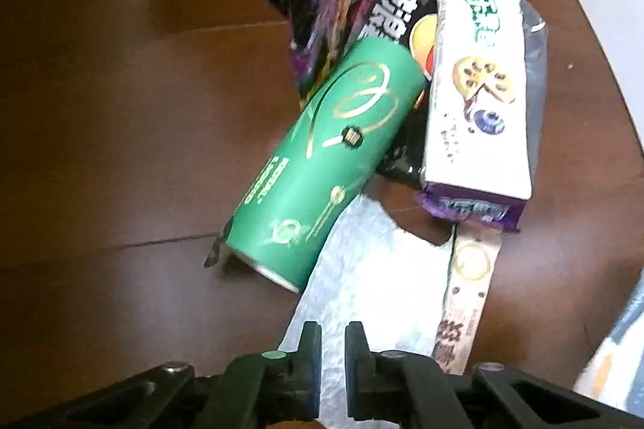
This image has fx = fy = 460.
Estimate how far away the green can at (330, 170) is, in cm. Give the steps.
Real size ≈ 4.6 cm
Edge pixels: (280, 141), (362, 190)
Apparent size = sqrt((362 - 280)^2 + (190 - 141)^2) = 96 px
Depth = focal length * real size / apparent size = 460 * 4.6 / 96 = 22.0 cm
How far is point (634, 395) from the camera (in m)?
0.151
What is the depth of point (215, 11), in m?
0.280
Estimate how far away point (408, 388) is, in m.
0.086
